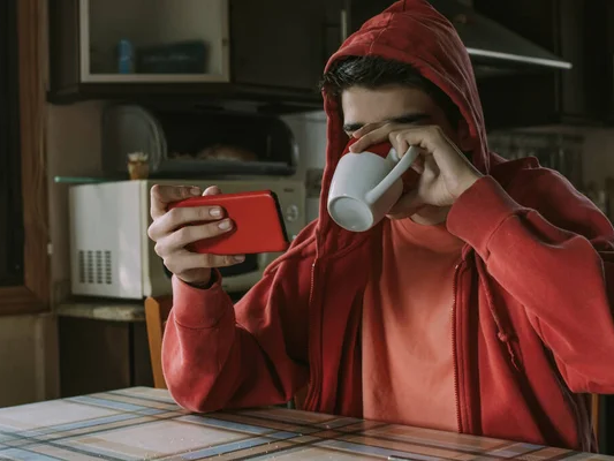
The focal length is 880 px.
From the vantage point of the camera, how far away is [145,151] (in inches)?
97.2

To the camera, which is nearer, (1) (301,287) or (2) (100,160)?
(1) (301,287)

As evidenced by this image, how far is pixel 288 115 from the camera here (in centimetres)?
301

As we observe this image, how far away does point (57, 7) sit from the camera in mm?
2477

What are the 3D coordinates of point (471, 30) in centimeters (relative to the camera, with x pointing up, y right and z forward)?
(68, 56, 301)

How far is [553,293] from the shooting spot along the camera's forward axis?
1.00 metres

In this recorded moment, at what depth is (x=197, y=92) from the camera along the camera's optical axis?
2425 mm

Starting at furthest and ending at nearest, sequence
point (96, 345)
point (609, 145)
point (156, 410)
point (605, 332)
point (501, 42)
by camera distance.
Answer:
point (609, 145) → point (501, 42) → point (96, 345) → point (156, 410) → point (605, 332)

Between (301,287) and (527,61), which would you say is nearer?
(301,287)

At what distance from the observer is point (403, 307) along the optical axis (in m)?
1.27

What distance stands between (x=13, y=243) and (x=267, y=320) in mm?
1361

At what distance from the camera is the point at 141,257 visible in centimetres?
227

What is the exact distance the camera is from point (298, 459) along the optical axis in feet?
3.06

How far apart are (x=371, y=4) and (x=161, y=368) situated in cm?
187

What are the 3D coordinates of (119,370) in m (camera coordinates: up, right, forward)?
(-0.37, -0.49, 2.32)

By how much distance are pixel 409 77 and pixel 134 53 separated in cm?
147

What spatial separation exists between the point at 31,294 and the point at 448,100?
158cm

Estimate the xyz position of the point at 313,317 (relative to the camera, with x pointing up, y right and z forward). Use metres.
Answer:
(-0.13, 0.01, 1.28)

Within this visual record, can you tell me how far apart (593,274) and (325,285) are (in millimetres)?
425

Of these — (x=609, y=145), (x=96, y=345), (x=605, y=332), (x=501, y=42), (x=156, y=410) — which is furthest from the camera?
(x=609, y=145)

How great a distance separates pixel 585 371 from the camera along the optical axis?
3.39 feet

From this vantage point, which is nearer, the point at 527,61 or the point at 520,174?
the point at 520,174

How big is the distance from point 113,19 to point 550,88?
176 centimetres
